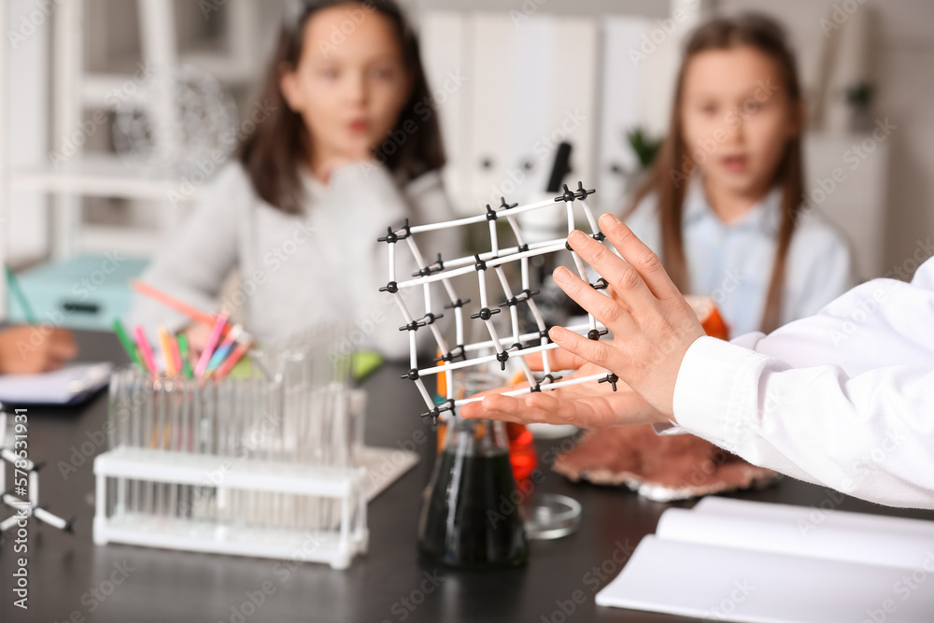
Can you estimate how wide the molecular model at (486,309) actually is?
192 millimeters
Work out how long the glass flask at (473,496) is.
164 millimeters
Give me the range from the camera to the molecular model at (486,309).
1082 millimeters
the depth at the glass flask at (473,496)?
1288 millimeters
Work out how far the molecular model at (486,309) is from the glass flask at (473,496).
259 millimeters
